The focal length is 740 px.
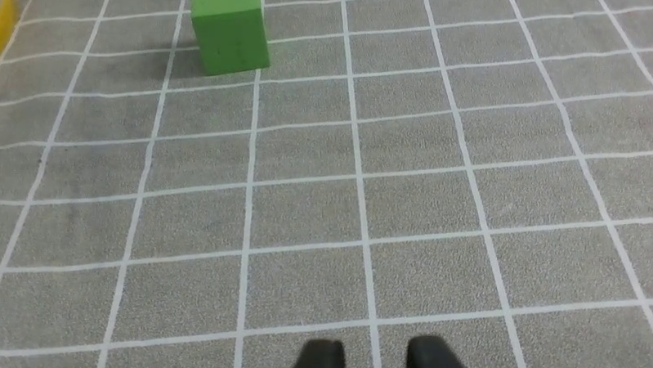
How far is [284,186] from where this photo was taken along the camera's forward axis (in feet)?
1.00

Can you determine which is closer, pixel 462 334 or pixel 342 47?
pixel 462 334

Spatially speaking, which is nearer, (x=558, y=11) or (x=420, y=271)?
(x=420, y=271)

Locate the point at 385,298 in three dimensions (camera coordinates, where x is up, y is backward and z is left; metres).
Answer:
(-0.040, -0.259, -0.021)

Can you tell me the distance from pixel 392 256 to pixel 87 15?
0.829 feet

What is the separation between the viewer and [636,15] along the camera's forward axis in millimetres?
384

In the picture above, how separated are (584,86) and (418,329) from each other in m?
0.16

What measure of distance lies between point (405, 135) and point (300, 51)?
0.285 feet

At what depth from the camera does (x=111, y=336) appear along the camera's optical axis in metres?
0.26

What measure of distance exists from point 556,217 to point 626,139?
0.06 metres

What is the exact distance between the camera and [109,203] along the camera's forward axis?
1.001 ft

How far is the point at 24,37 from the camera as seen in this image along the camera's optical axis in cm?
41.1

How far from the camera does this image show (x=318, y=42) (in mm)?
386

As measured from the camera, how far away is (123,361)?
0.25 m

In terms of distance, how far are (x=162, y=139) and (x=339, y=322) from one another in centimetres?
13.2

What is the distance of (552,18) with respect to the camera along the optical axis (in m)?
0.39

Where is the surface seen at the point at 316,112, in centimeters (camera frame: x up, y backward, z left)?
(3.3, -34.2, 0.5)

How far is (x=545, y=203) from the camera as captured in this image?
0.945ft

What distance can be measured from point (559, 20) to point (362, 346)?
0.742 feet

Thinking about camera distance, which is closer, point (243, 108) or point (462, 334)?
point (462, 334)

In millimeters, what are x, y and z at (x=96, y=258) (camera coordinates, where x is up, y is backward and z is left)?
(-28, -283, 88)
